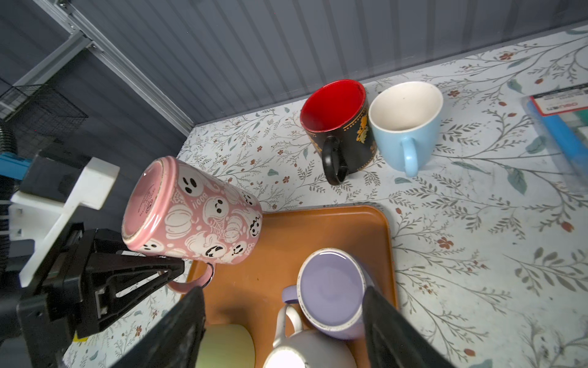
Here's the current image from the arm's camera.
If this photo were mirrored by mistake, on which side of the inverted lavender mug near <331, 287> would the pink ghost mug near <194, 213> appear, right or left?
Right
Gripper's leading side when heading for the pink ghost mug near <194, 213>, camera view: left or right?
Left
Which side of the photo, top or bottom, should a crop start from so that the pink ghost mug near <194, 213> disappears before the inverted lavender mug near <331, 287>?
Top
